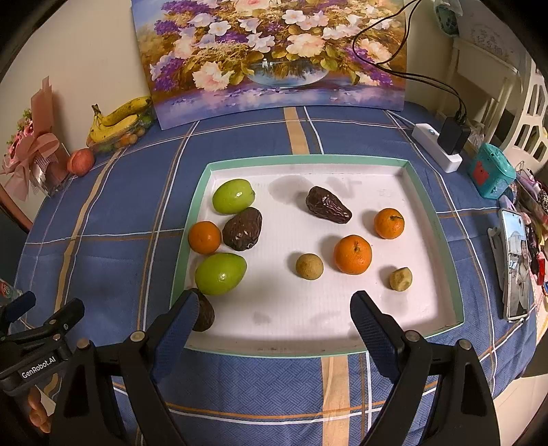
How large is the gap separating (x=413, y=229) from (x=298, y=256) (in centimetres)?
15.3

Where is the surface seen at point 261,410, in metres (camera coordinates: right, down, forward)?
(-0.011, 0.161, 0.144)

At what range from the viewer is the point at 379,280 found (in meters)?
0.20

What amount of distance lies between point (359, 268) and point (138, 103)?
1.794 feet

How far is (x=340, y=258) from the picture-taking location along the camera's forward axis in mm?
188

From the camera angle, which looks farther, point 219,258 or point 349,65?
point 349,65

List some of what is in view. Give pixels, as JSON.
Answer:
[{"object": "white tray", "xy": [308, 353]}]

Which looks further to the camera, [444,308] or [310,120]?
[310,120]

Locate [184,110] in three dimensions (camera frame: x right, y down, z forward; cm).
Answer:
(-19.8, -28.0, 38.1)

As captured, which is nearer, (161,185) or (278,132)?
(161,185)

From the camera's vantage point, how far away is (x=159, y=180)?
30.8 centimetres

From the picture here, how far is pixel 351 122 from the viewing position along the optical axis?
344mm

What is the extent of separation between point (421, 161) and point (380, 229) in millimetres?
205

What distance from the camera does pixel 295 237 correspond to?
0.23 m

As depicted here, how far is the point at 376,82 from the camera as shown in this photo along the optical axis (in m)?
0.33

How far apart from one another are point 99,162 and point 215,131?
359 mm

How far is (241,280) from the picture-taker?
0.21 meters

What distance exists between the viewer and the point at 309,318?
0.19m
